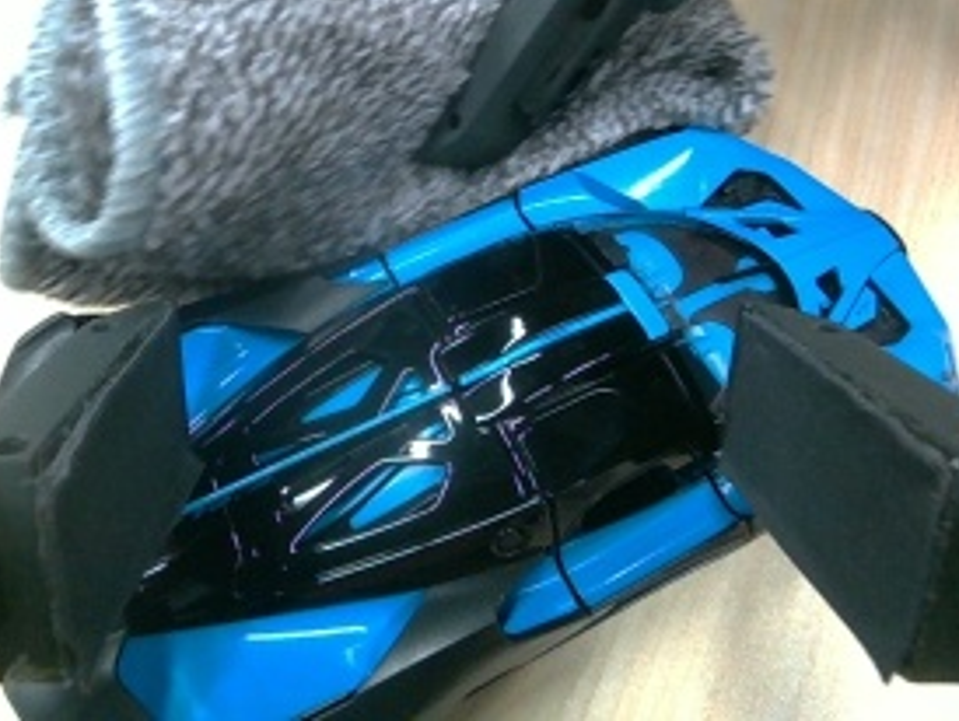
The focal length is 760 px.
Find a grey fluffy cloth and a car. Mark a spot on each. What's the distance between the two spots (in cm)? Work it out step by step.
Grey fluffy cloth: pixel (239, 82), depth ≈ 9.9 cm
Car: pixel (456, 390), depth ≈ 9.2 cm
Gap in the image plane ≈ 4.8 cm
Depth gap = 9.9 - 9.2 = 0.7 cm
Distance = sqrt(gap in the image plane^2 + depth gap^2) = sqrt(4.8^2 + 0.7^2) = 4.9 cm
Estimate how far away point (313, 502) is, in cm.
9.2
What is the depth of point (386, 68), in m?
0.112
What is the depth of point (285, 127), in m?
0.104
